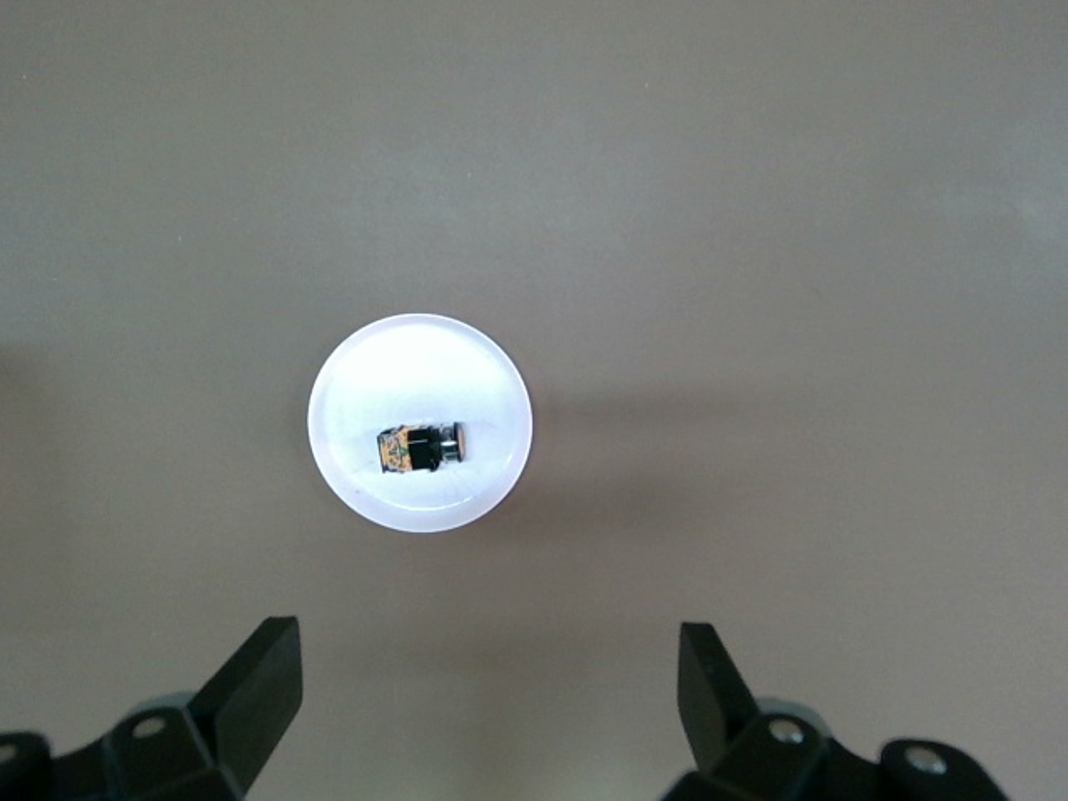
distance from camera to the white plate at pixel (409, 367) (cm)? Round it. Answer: 54 centimetres
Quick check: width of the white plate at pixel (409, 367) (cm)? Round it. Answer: 19 centimetres
